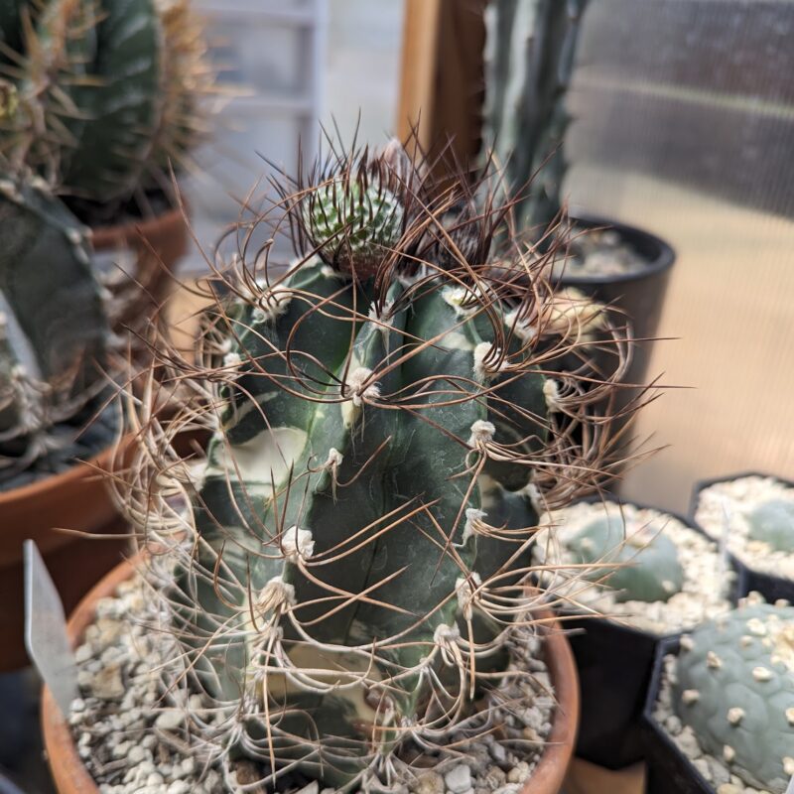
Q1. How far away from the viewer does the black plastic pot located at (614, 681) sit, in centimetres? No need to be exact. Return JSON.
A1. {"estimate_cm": 38}

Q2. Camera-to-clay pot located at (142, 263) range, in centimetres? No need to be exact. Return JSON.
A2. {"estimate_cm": 51}

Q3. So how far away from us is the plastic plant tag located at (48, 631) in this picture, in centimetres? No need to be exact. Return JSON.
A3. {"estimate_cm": 32}

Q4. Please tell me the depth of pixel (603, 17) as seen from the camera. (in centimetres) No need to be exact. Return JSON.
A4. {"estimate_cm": 59}

